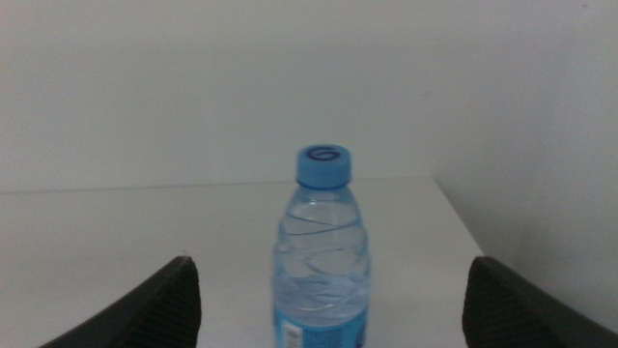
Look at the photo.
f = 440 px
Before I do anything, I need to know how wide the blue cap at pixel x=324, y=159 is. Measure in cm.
3.1 cm
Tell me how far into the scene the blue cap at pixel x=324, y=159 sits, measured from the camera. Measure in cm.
25.1 cm
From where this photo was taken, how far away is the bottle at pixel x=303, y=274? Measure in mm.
269 mm
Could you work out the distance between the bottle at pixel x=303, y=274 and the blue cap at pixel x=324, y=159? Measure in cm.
7.3 cm
